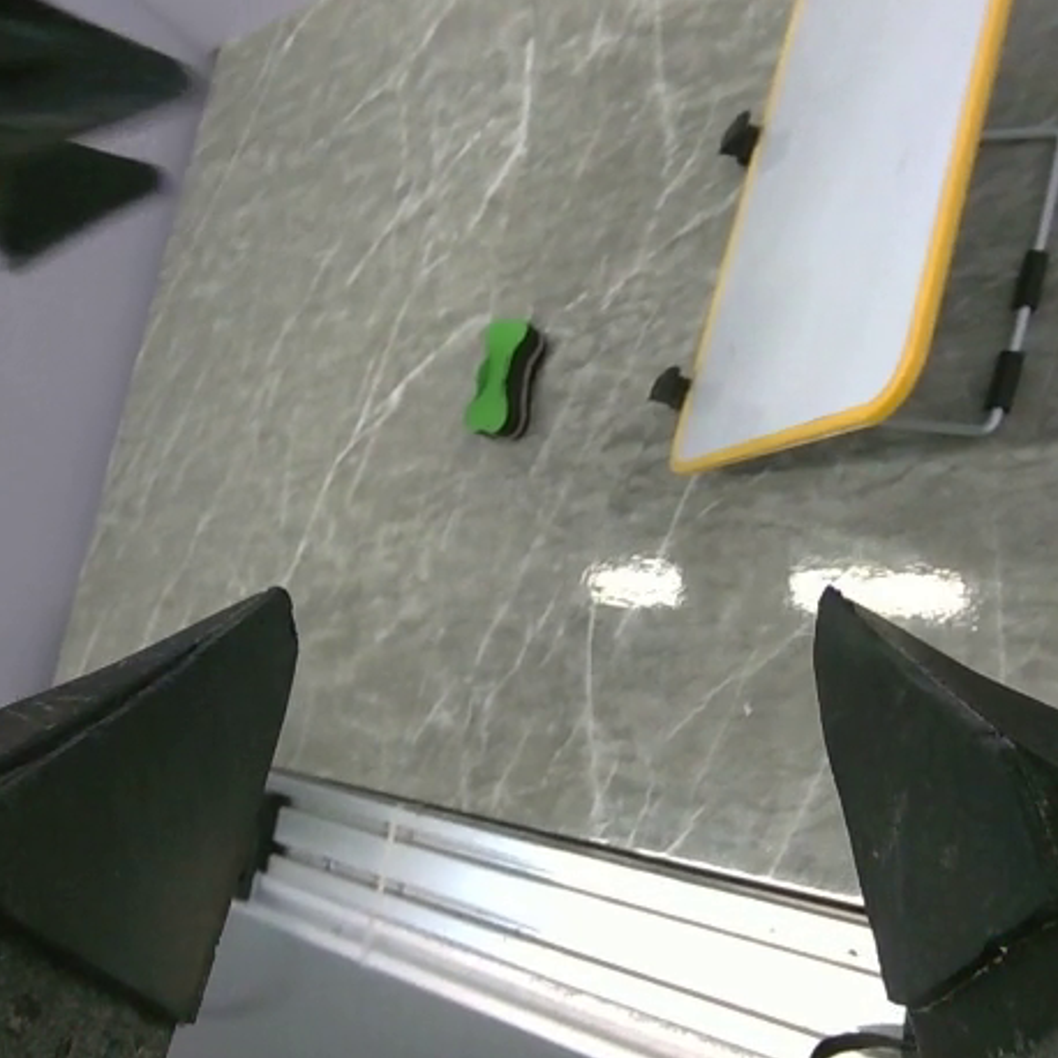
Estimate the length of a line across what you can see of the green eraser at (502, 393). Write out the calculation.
Actual size ≈ 7.3 cm
Edge pixels: (493, 434), (519, 319)
Size in pixels = √((519 - 493)² + (434 - 319)²) = 118 px
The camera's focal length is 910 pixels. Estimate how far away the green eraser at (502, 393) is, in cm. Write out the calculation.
Depth = focal length × actual size / size in pixels = 910 × 7.3 / 118 = 56.3 cm
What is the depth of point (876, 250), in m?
0.309
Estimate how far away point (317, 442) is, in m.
0.680
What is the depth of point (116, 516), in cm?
83.0
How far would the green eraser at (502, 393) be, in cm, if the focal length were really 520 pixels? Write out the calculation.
Depth = focal length × actual size / size in pixels = 520 × 7.3 / 118 = 32.2 cm
